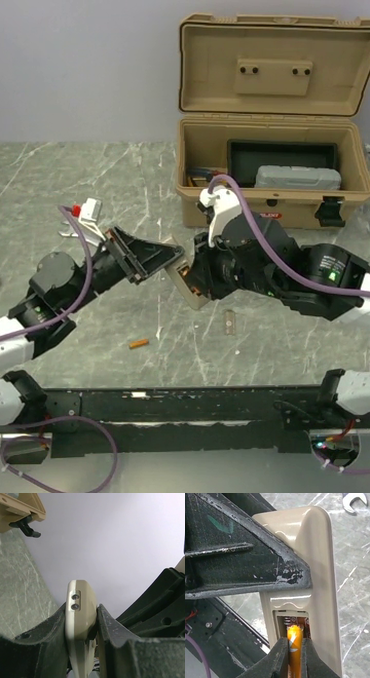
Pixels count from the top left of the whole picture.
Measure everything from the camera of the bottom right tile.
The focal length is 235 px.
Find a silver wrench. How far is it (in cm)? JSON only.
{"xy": [350, 494], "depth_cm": 43.3}
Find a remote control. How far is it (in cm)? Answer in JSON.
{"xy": [319, 564], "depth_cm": 12.5}
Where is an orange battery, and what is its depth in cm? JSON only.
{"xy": [295, 666], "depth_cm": 9.4}
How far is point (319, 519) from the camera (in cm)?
11.9
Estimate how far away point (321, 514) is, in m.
0.119
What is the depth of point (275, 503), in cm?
48.1
